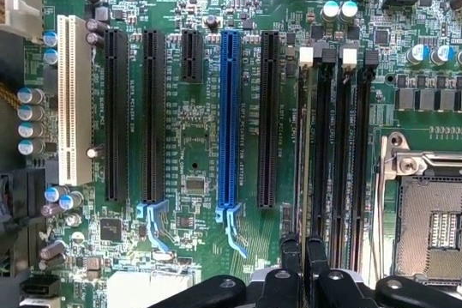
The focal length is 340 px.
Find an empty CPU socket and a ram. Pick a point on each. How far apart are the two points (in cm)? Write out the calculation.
Empty CPU socket: at (447, 217), depth ≈ 17.9 cm
Ram: at (301, 158), depth ≈ 18.0 cm
Difference across the image ≈ 8.4 cm
Depth difference = 18.0 − 17.9 = 0.1 cm
Total distance = √(difference across the image² + depth difference²) = √(8.4² + 0.1²) = 8.4 cm
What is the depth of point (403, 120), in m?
0.178
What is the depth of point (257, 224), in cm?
18.5
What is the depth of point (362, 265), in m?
0.182
